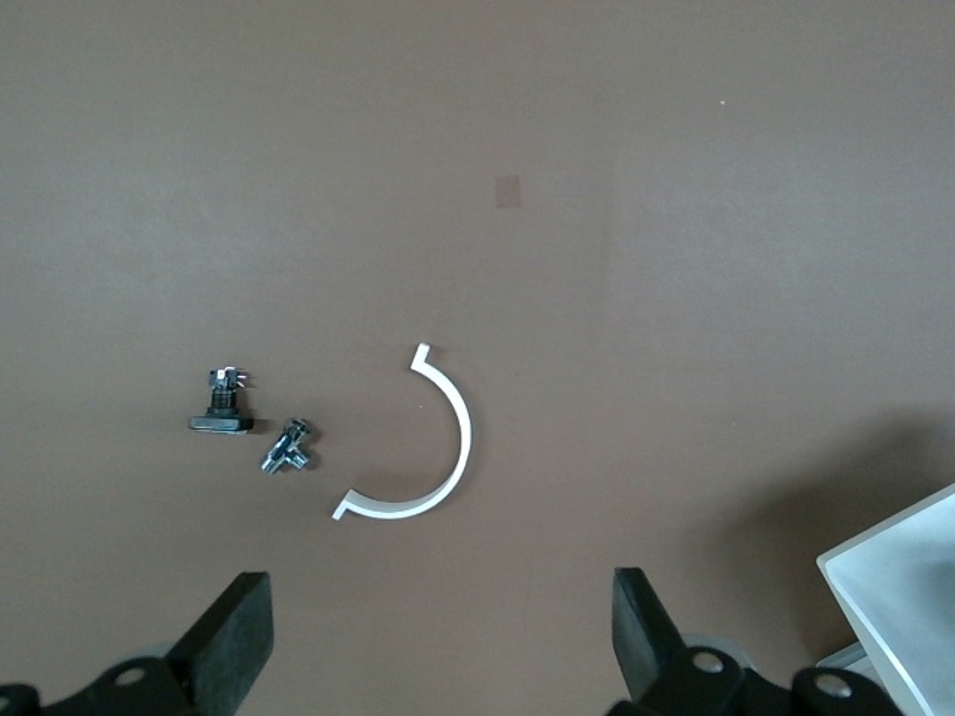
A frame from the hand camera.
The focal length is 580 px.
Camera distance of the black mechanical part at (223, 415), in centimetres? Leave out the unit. 55.8
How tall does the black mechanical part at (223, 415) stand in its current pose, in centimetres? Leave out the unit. 2.6
